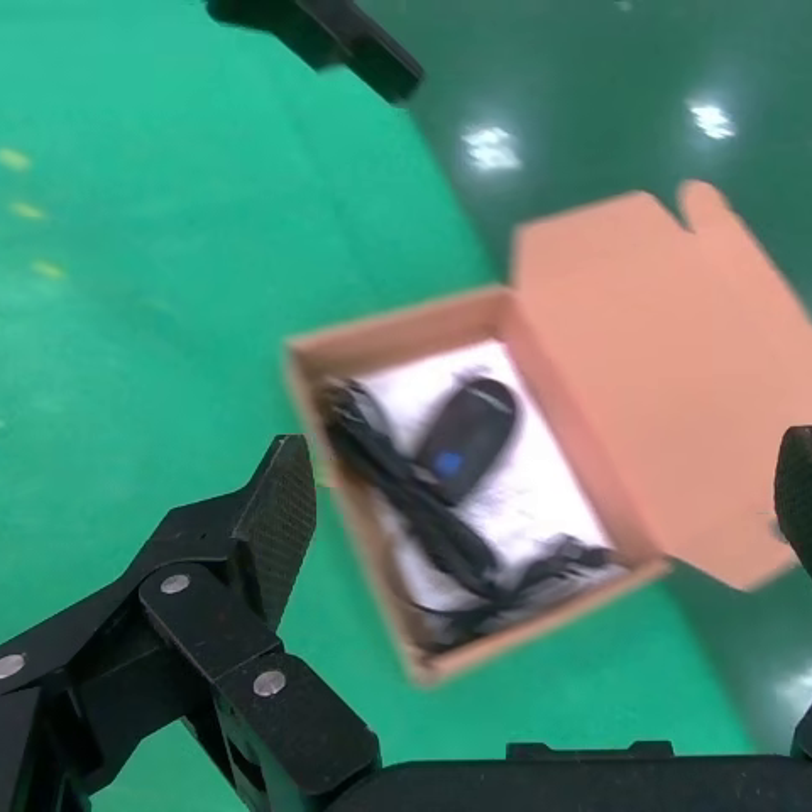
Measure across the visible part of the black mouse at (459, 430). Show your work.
True size ≈ 5.5 cm
Endpoints: (438, 413), (497, 462)
Size in pixels = √((497 − 438)² + (462 − 413)²) = 77 px
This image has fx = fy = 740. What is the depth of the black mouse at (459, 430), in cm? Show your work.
Distance from the camera = focal length × true size ÷ size in pixels = 740 × 5.5 ÷ 77 = 52.9 cm
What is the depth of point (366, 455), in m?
0.513
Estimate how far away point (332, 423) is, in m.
0.525
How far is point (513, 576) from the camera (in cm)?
49.5
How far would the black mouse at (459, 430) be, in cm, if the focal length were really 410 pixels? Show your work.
Distance from the camera = focal length × true size ÷ size in pixels = 410 × 5.5 ÷ 77 = 29.3 cm
